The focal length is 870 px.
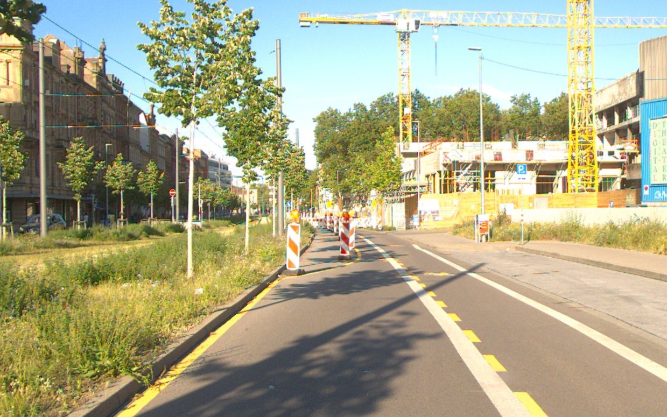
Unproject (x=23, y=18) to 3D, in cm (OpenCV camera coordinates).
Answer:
(-274, -161, 799)

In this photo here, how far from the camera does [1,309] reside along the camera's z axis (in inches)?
412

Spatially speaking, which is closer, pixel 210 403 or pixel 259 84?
pixel 210 403

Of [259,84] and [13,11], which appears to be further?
[259,84]

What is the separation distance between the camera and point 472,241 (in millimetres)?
41210

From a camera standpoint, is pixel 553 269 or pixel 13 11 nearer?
pixel 13 11

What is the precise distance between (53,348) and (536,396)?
4271 millimetres

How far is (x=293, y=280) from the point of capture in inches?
781

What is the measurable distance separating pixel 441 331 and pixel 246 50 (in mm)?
8701

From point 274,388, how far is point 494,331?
14.7 feet

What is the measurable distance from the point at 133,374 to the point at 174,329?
278 cm

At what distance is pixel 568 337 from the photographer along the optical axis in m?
10.7

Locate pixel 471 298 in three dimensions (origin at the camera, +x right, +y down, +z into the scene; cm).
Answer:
(250, 157, 1565)

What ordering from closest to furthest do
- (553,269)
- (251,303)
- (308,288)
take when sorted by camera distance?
(251,303) < (308,288) < (553,269)

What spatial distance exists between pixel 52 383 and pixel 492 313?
7.73 metres

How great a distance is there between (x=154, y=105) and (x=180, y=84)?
748mm

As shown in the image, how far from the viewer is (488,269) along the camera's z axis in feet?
79.9

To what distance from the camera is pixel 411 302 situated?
590 inches

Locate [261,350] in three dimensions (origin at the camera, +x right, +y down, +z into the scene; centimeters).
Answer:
(-80, 150, 975)

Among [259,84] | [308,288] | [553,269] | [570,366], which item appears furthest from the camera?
[259,84]

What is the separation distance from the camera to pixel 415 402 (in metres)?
7.02

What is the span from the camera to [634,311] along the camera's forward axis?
13301 millimetres

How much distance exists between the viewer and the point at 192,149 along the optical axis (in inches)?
711
